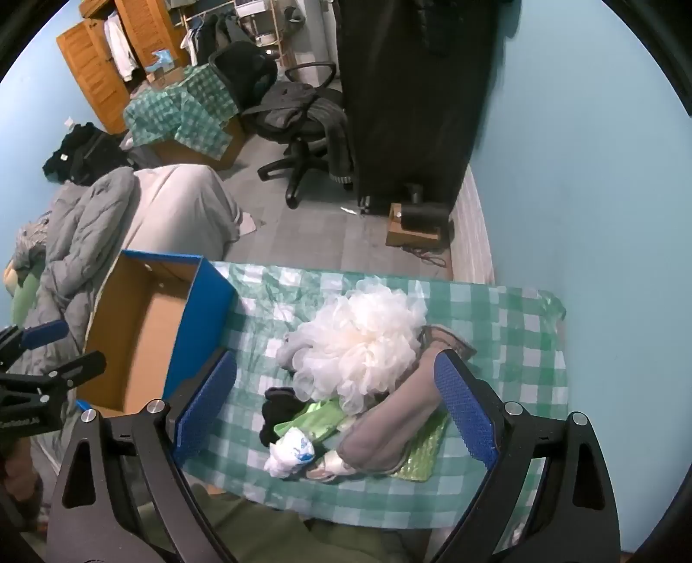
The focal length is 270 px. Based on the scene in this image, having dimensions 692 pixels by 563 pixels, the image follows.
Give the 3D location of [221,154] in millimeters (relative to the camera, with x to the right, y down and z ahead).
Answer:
(-728, -809, 1465)

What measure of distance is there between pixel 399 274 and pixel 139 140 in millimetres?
1925

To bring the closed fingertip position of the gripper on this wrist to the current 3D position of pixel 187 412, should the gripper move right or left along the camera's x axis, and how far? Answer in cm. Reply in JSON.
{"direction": "left", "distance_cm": 4.7}

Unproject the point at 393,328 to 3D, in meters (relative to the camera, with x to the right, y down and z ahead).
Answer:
(0.065, 0.051, 0.286)

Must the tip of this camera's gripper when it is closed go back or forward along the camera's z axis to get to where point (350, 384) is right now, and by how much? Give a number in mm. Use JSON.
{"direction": "forward", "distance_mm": 128}

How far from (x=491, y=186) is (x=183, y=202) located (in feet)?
3.966

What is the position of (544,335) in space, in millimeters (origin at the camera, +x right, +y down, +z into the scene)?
(360, 93, 347)

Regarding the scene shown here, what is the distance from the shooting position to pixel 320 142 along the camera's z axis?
59.27 inches

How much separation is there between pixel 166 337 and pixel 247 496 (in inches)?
12.34

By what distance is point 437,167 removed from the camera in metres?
0.985

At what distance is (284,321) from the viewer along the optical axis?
16.50 inches

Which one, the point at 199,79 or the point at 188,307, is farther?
the point at 199,79

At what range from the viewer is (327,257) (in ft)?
4.236

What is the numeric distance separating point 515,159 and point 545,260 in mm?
293

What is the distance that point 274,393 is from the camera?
1.098ft

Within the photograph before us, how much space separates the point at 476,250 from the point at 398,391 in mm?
789

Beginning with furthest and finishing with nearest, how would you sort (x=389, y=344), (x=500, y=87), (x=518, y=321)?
(x=500, y=87) → (x=518, y=321) → (x=389, y=344)

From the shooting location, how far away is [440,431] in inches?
11.84

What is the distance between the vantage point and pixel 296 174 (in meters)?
1.413

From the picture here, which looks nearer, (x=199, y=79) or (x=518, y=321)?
(x=518, y=321)

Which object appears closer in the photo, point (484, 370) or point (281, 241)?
point (484, 370)

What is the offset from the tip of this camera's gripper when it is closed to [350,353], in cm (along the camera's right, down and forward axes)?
(1.5, 4.0, 14.6)

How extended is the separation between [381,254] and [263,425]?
104.6 cm

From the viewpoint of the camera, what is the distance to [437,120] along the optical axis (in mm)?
775

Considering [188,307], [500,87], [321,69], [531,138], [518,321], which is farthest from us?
[321,69]

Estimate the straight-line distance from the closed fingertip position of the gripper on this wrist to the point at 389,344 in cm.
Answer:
16.2

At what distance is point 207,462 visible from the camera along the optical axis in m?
0.322
